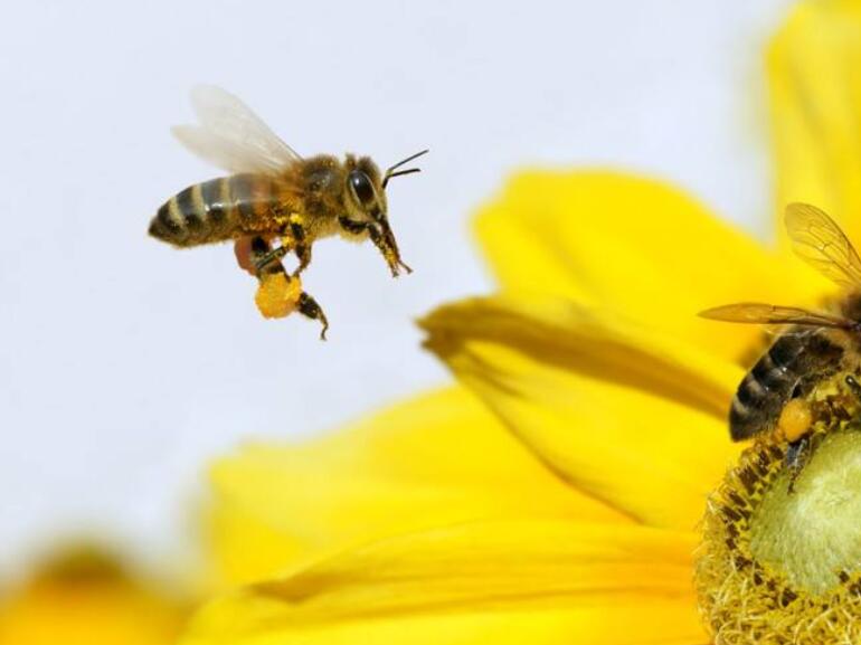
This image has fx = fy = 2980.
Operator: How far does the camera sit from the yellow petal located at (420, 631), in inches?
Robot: 6.5
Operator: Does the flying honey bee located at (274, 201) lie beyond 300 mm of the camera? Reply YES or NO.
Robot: NO
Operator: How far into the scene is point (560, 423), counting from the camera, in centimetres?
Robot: 16.6
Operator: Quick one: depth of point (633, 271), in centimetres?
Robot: 18.3
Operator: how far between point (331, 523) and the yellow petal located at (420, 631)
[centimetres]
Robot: 1.8
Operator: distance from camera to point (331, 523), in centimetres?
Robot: 18.0
